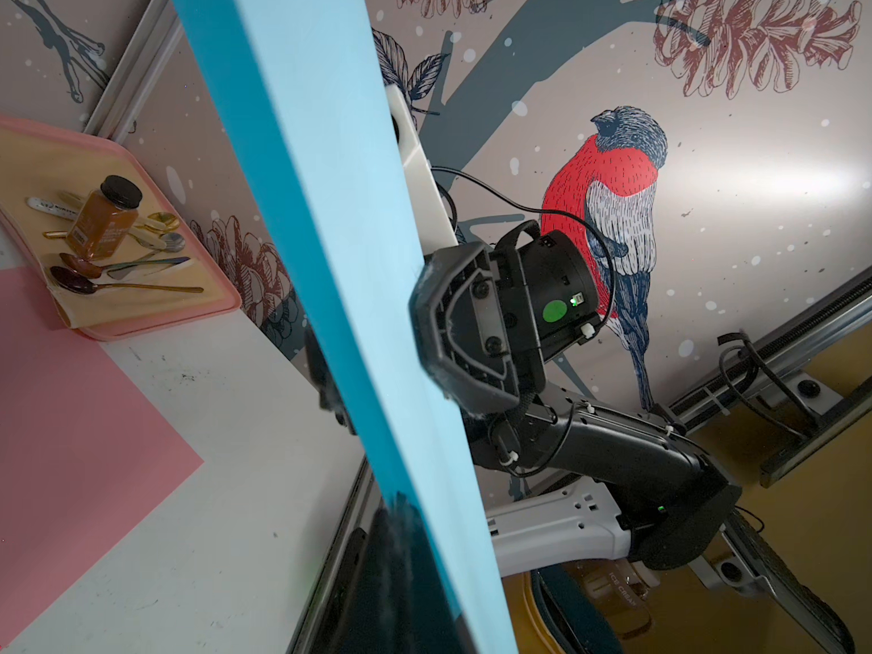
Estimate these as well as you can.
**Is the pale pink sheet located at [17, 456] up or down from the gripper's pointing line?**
Down.

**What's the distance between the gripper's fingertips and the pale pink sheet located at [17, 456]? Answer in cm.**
40.6 cm.

